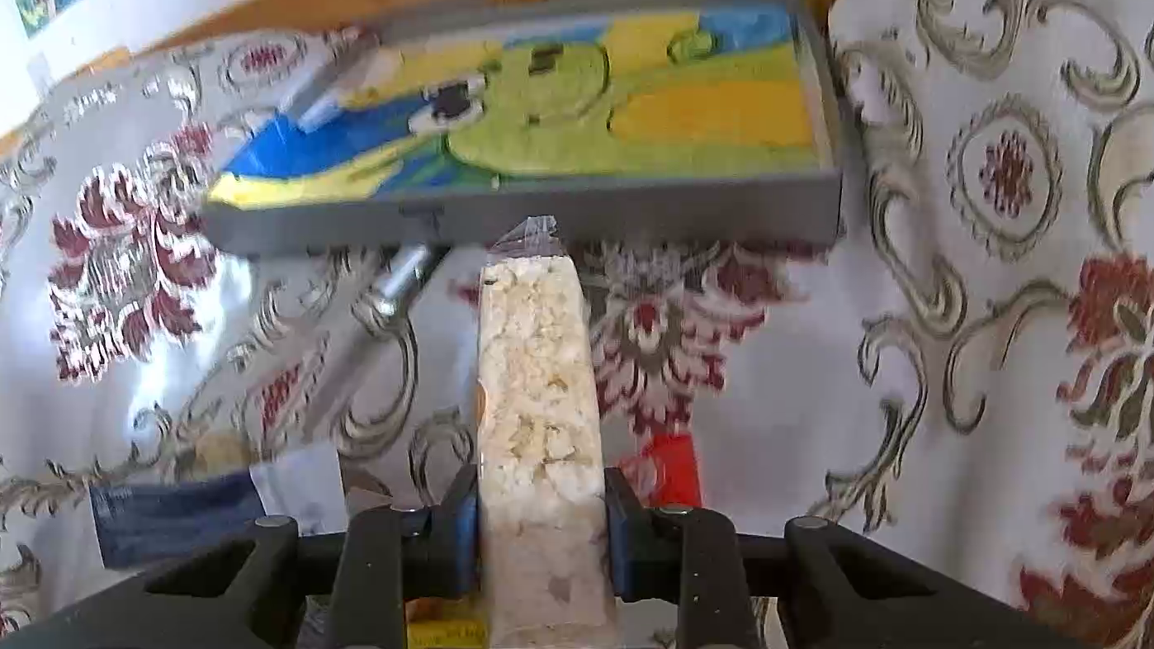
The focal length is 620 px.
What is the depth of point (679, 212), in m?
0.237
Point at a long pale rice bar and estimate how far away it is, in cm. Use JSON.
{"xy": [541, 457], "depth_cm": 12.2}
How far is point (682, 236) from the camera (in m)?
0.246
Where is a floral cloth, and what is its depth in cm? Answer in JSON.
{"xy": [972, 386], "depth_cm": 19.0}
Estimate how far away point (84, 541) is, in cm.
25.5
